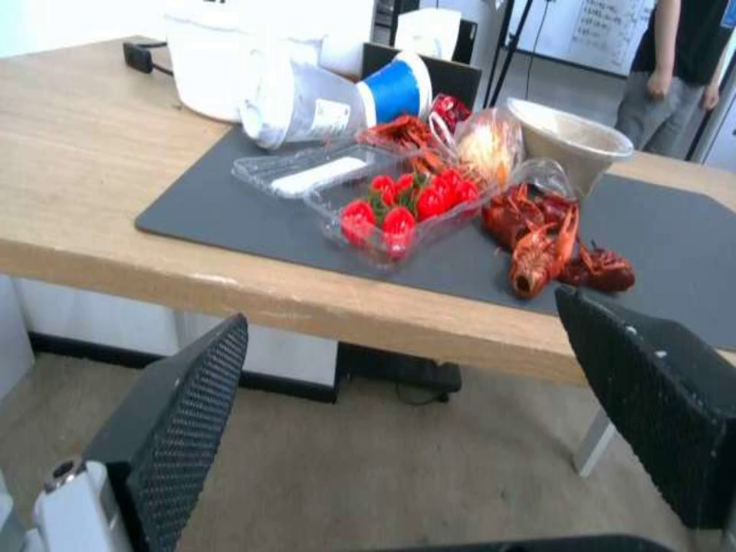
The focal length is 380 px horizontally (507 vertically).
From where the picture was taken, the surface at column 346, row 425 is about 1.111 m away.
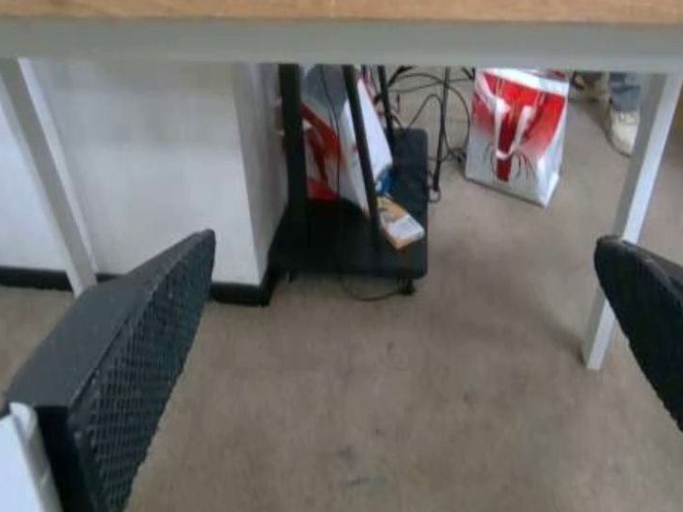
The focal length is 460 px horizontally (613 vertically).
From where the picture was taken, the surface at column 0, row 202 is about 1.188 m away.
